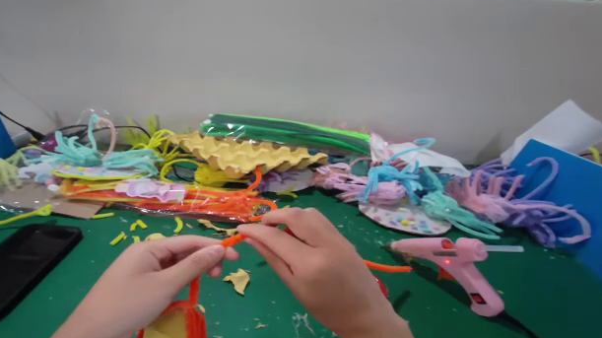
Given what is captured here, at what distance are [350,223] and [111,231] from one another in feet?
1.176

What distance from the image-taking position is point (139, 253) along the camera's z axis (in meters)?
0.181

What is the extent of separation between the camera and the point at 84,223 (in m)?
0.393

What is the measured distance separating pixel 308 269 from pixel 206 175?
39.3cm

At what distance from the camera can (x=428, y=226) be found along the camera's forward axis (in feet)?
1.705

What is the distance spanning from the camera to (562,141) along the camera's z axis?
59.7cm

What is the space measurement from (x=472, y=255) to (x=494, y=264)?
0.146 metres

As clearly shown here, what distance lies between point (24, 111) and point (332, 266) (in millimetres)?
773

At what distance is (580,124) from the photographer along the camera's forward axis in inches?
22.82

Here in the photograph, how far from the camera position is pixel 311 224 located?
19.5cm

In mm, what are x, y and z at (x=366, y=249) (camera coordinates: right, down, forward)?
(88, 149, 444)

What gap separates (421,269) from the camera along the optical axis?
0.421 meters

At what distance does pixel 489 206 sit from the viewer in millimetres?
531

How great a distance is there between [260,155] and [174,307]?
0.367 meters

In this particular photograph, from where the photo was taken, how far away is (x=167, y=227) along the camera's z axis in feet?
1.355

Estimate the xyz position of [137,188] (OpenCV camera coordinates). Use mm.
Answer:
(-252, 39, 444)

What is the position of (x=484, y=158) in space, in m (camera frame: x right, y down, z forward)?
(0.432, -0.027, 0.861)

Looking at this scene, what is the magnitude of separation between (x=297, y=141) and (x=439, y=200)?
0.265m
